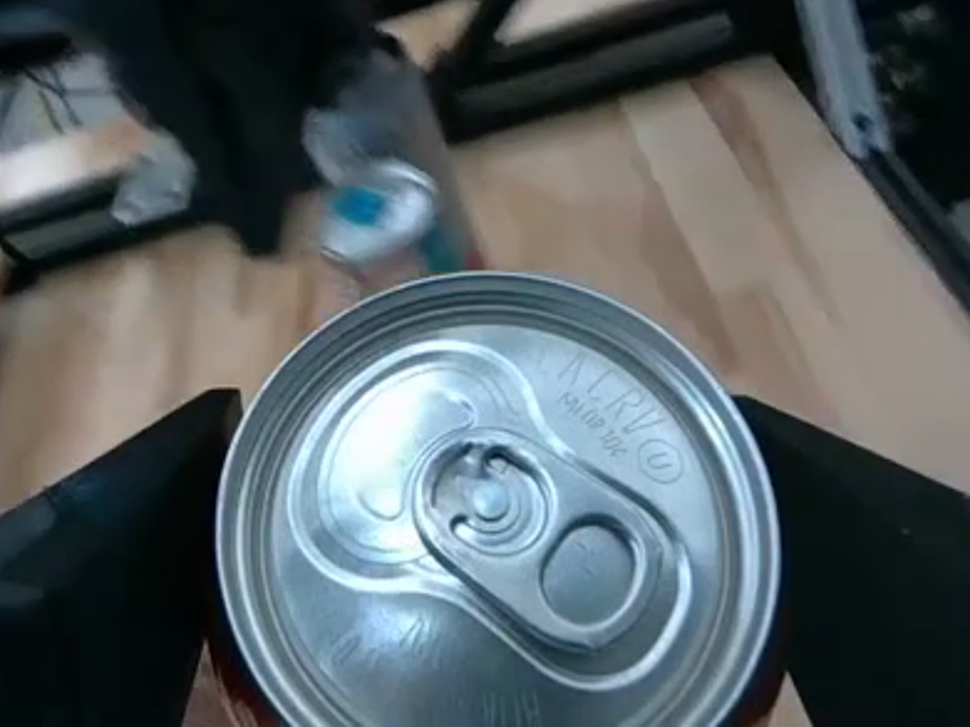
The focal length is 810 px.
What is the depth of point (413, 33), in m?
0.636
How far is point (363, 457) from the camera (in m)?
0.083
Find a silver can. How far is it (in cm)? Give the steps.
Location: (502, 529)
Endpoints: (219, 497), (772, 501)
Apparent size = sqrt((772 - 219)**2 + (501 - 497)**2) = 553 px
True size ~ 5.5 cm
Distance from the camera = focal length * true size / apparent size = 810 * 5.5 / 553 = 8.1 cm
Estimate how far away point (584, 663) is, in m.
0.071
